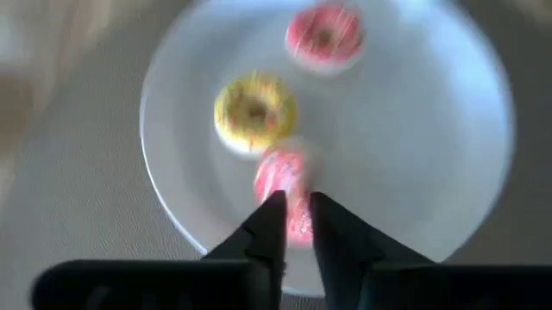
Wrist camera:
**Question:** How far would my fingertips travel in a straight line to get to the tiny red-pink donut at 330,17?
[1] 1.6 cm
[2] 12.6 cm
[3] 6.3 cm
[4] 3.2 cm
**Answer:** [2]

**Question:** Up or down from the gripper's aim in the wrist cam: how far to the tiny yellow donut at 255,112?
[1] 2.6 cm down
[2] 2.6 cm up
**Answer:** [2]

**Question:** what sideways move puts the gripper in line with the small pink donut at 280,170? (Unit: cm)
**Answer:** 0.9 cm to the left

